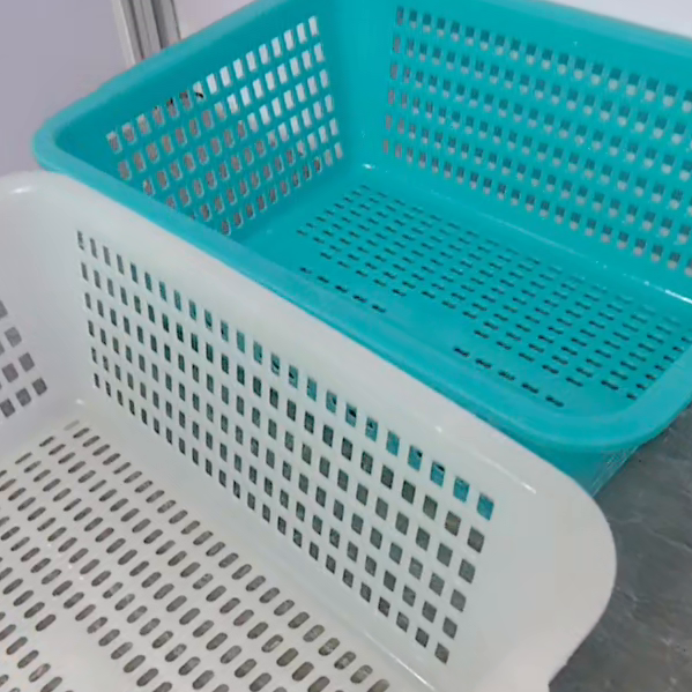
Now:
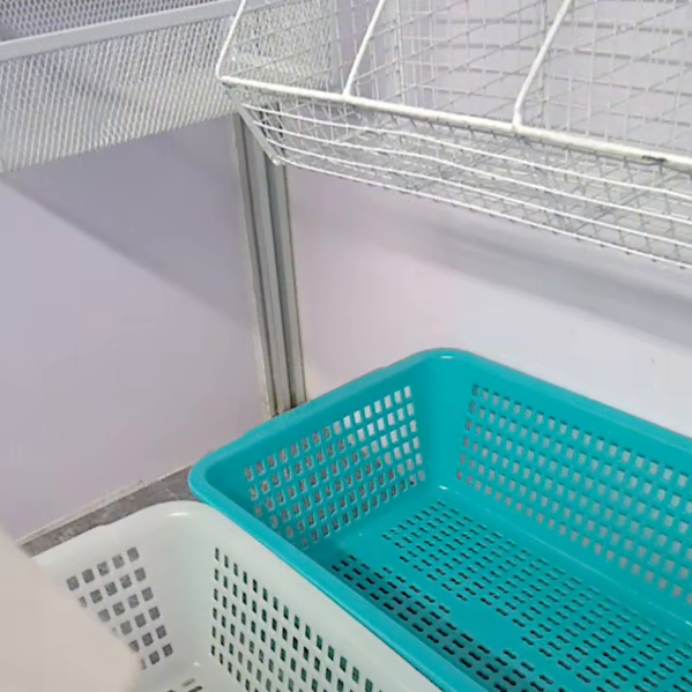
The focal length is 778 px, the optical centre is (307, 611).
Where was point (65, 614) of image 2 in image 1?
moved
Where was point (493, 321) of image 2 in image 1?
out of view
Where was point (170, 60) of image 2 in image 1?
out of view
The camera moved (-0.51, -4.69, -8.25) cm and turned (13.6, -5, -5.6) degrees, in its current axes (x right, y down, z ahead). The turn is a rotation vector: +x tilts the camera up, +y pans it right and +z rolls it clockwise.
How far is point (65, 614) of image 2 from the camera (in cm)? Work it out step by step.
Same point in image 1: it moved, so can't triangulate
Depth ≈ 7.6 cm
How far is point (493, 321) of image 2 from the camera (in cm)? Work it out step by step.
Same point in image 1: out of view, so can't triangulate
Depth ≈ 59.5 cm
